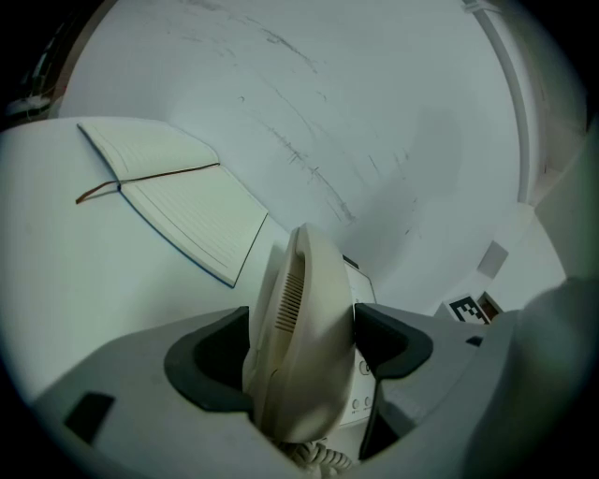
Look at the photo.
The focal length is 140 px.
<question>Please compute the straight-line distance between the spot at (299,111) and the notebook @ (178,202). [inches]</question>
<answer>10.8</answer>
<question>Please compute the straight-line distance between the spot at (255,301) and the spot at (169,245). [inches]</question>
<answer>3.8</answer>
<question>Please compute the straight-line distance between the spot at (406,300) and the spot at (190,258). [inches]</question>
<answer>32.9</answer>
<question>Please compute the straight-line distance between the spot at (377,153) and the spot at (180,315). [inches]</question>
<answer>16.3</answer>
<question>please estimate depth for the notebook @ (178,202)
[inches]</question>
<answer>4.8</answer>
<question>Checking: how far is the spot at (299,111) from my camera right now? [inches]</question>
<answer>9.0</answer>
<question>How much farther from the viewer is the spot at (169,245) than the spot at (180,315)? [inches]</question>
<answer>0.8</answer>
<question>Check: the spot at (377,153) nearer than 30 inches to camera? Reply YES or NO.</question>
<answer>YES</answer>
